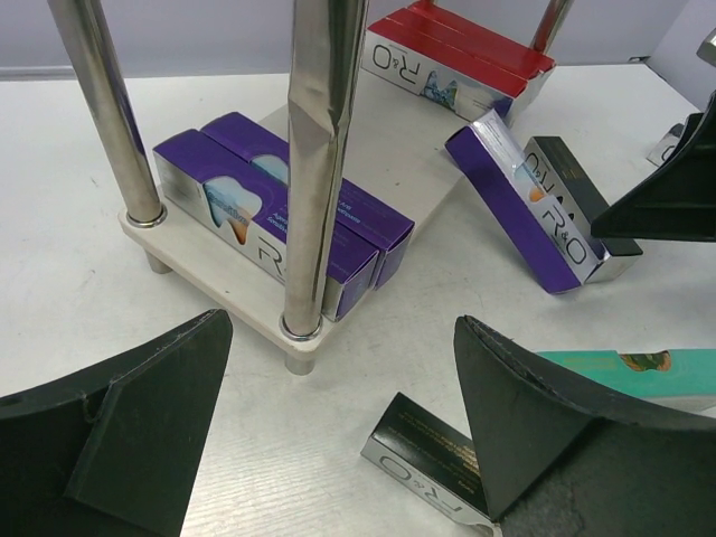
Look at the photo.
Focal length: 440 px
Is the distance from the camera to point 555,297 smaller than the distance from the camera to point 99,320? True or false?
false
Point 585,291 — depth? Use inches. Number only.
17.9
Tell me whether point 310,69 is closer to the camera than point 427,392. True or false?
true
Nearer to camera: point 110,176, or point 484,429?
point 484,429
How far do you reckon point 110,176 is from point 99,320? Use inches. Number only.
6.9
Distance, point 555,297 to point 585,291? Use inches. Number only.
1.5
